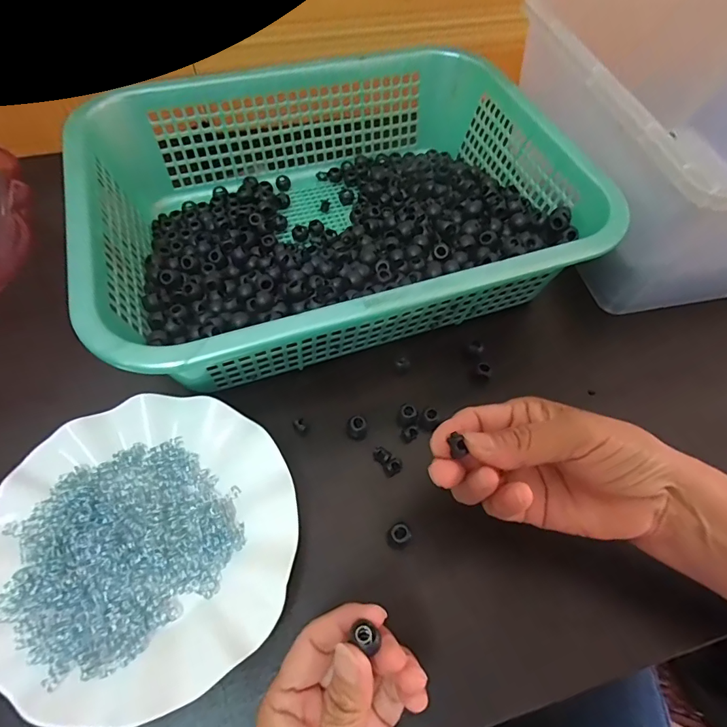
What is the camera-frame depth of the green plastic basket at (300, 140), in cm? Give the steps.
Opposite edges: (67, 282), (624, 196)
True size across the view ≈ 48.9 cm
Apparent size = √((624 - 67)² + (282 - 196)²) = 564 px
Focal length ≈ 450 px
Distance = focal length × true size / apparent size = 450 × 48.9 / 564 = 39.0 cm
